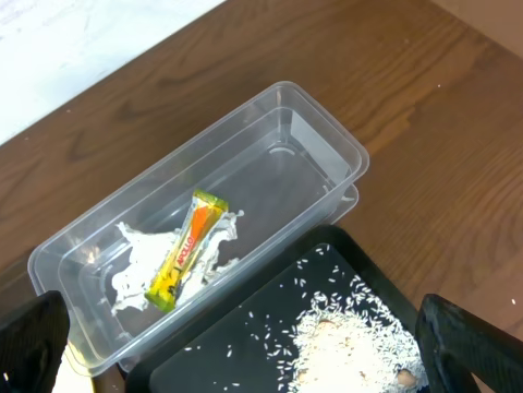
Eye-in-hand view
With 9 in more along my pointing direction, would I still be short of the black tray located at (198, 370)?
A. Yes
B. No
B
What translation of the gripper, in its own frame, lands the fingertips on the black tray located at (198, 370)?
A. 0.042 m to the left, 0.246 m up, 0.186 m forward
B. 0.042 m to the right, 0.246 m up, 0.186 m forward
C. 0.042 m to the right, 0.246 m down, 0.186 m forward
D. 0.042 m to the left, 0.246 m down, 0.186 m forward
D
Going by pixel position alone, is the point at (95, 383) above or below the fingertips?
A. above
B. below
B
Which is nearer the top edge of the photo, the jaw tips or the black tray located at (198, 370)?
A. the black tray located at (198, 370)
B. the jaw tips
B
